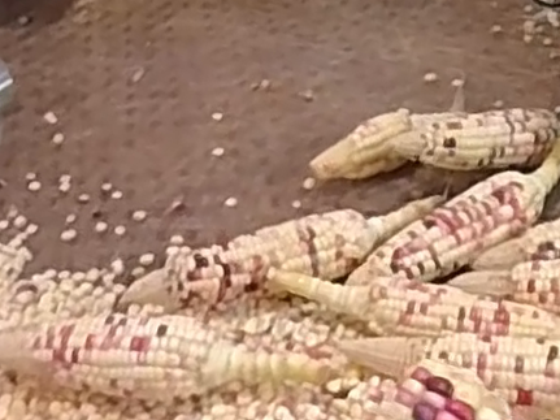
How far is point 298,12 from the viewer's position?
101.6cm

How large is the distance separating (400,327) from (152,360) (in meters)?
0.159

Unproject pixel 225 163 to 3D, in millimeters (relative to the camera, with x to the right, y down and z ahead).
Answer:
(-50, -43, 759)

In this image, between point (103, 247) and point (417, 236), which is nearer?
point (417, 236)

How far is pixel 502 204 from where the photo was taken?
1.985 feet

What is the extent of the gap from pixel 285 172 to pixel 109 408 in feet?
0.936

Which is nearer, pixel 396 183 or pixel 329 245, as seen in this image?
pixel 329 245

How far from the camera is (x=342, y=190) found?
70.5cm

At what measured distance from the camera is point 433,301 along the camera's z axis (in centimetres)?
53.8

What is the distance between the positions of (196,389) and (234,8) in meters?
0.651

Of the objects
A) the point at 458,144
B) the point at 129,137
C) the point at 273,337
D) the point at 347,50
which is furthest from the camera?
the point at 347,50

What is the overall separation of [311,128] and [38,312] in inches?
12.51

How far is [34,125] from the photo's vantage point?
874 mm

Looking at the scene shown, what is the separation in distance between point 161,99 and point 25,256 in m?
0.261

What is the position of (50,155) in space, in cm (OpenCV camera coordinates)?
(-22.8, -5.4, 82.8)

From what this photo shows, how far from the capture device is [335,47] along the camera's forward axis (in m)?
0.938

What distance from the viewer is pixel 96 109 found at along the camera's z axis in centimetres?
89.3

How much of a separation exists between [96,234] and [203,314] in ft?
0.519

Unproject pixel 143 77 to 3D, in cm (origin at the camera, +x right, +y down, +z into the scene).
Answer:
(-15.4, -15.0, 93.6)

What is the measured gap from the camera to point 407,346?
0.513 m

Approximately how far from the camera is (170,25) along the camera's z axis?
1030 mm

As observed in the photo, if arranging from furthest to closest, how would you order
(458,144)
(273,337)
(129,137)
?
(129,137), (458,144), (273,337)
